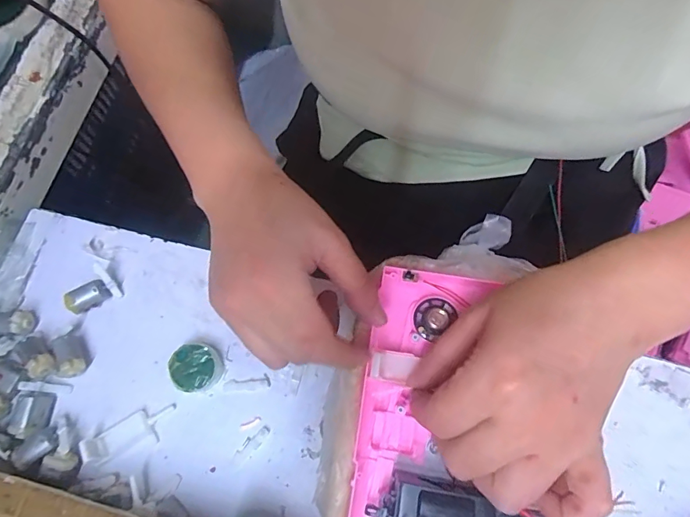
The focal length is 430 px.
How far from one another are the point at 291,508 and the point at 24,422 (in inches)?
7.27

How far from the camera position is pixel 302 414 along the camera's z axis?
29.8 cm

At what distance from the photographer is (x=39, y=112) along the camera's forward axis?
1.222 feet

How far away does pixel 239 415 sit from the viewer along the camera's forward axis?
0.299 m

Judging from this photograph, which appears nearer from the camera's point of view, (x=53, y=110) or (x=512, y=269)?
(x=512, y=269)

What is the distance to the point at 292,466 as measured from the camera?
0.943 ft

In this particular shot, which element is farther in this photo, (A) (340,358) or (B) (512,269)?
(B) (512,269)

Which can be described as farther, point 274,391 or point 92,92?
point 92,92

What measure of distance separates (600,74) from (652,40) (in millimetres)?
23

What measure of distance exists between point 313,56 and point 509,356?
0.655ft

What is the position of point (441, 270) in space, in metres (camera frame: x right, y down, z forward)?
(0.064, 0.008, 0.287)

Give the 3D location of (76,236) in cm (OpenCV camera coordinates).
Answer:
(-21.3, -1.8, 34.4)

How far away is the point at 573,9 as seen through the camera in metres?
0.194

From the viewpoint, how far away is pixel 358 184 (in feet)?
1.542

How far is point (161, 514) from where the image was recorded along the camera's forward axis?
26.8 cm

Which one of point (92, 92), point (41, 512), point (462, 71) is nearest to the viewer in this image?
point (462, 71)

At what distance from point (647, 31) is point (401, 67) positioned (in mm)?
115

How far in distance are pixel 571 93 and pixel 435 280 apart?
5.12 inches

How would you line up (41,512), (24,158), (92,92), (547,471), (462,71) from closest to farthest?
(547,471), (462,71), (41,512), (24,158), (92,92)

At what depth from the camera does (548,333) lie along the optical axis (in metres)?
0.199

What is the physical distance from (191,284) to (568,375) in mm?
258

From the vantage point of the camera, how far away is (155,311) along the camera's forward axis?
324mm

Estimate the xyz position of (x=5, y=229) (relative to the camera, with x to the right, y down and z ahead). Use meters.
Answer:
(-0.267, -0.023, 0.341)
